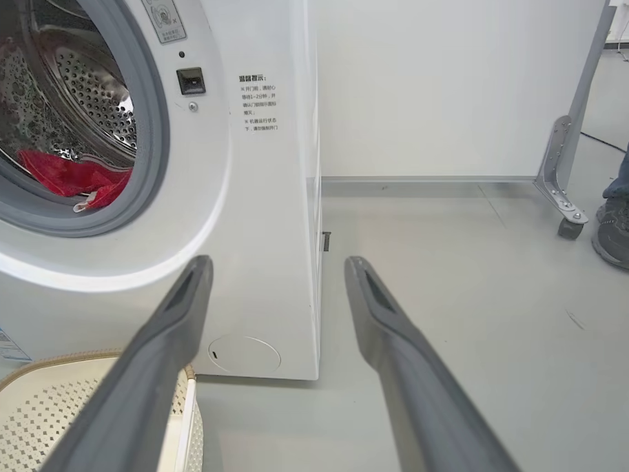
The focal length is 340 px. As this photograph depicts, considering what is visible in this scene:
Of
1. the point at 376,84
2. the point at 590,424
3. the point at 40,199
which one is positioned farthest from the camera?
the point at 376,84

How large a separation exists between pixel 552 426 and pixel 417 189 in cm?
68.9

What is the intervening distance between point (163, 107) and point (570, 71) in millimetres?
836

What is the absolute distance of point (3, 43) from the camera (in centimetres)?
51.1

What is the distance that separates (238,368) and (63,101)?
24.25 inches

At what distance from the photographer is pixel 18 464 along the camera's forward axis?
362 millimetres

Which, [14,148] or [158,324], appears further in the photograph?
[14,148]

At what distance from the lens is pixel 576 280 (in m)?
0.706

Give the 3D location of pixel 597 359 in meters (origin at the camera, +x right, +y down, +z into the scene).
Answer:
(0.437, 0.192, 0.560)

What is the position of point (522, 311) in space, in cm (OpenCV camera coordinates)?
(36.9, 13.5, 64.7)

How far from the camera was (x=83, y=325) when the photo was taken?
0.438 m

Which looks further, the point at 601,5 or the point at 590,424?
the point at 601,5

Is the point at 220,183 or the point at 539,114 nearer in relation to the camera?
the point at 220,183

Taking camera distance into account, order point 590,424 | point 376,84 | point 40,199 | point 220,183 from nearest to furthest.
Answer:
point 220,183
point 40,199
point 590,424
point 376,84

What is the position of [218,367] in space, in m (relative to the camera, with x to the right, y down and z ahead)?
(-0.147, 0.202, 0.492)

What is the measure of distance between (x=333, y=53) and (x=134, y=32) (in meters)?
0.571

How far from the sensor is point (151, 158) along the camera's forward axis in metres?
0.315

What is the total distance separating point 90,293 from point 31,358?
0.877 feet

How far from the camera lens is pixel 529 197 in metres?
0.970

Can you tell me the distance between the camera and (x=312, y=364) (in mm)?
483

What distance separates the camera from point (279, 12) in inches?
9.80

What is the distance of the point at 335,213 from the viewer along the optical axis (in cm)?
95.6

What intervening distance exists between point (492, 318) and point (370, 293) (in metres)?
0.629
